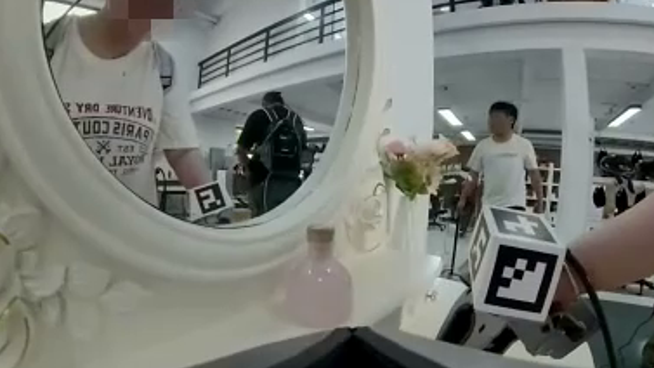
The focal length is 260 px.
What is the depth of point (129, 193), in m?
0.169
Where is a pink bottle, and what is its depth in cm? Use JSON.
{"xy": [318, 285], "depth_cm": 28.2}
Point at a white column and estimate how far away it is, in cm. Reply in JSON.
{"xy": [576, 174], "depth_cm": 191.0}
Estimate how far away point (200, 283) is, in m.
0.231
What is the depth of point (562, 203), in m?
2.001
